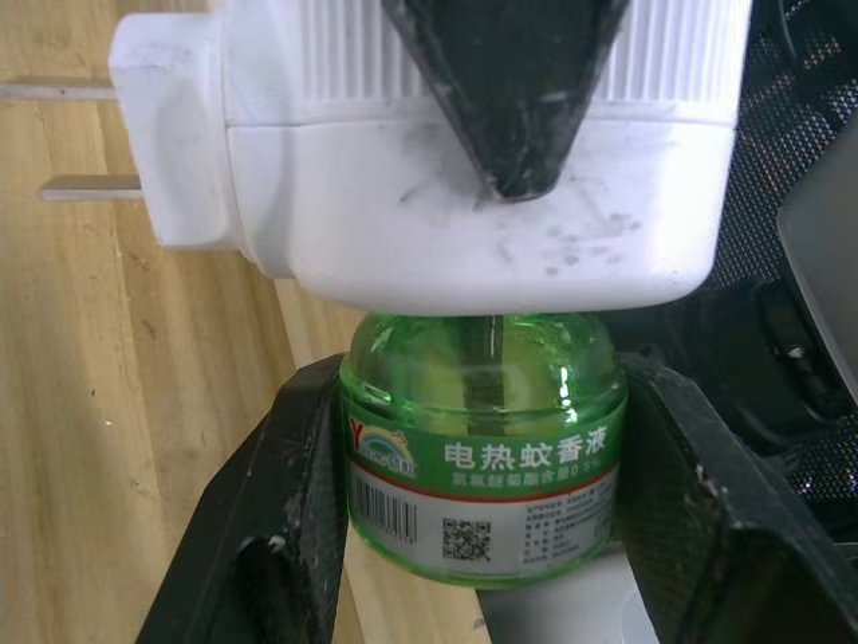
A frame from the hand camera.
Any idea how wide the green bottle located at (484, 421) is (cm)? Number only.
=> 3.7
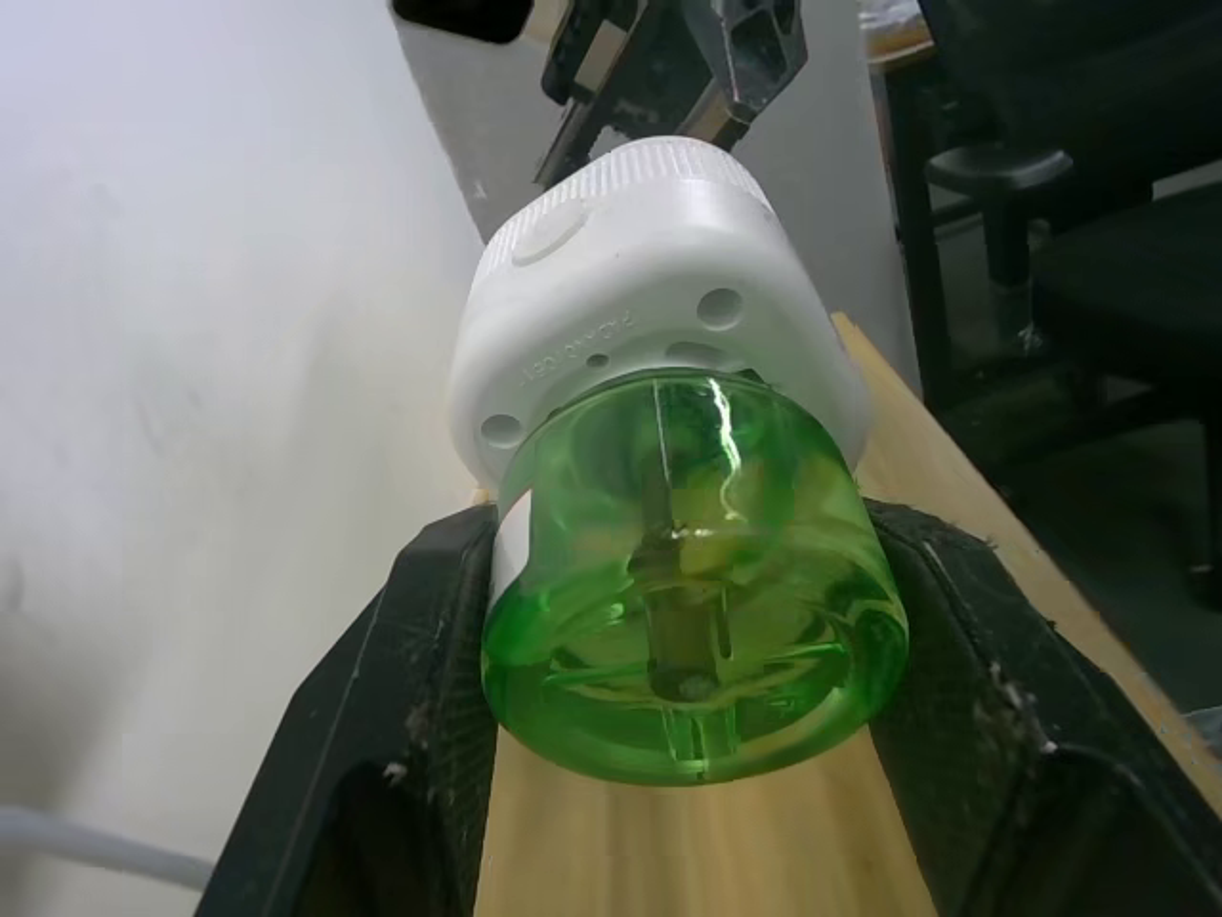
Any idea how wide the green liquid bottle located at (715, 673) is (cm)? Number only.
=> 3.8
